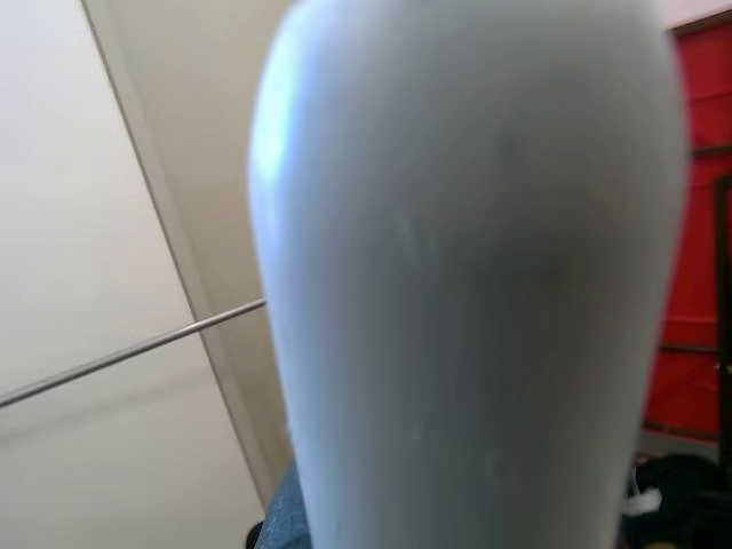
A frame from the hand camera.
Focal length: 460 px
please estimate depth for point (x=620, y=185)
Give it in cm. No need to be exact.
approximately 6 cm
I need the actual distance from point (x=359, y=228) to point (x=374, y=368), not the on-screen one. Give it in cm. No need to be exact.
approximately 2 cm
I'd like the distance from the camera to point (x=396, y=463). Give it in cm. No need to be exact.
approximately 7 cm
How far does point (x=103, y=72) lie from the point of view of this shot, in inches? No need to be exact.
approximately 33 in
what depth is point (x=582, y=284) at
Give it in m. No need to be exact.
approximately 0.06 m
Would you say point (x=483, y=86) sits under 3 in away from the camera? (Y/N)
Y
